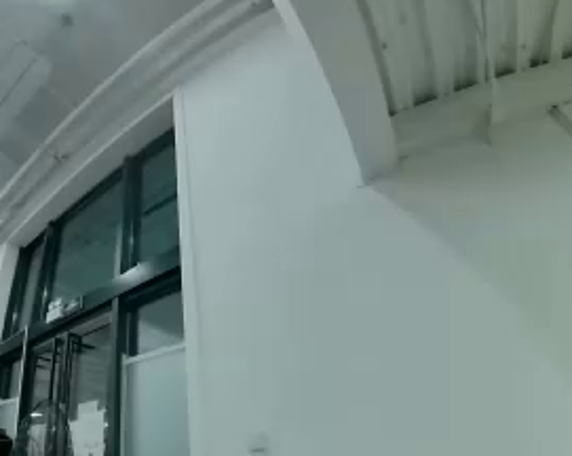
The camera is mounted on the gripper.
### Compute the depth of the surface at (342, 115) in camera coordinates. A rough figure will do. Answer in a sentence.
Its depth is about 5 ft.

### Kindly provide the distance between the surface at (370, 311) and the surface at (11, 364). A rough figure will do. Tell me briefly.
Roughly 14 ft.

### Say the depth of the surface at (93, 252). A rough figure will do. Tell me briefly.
Around 10 ft.

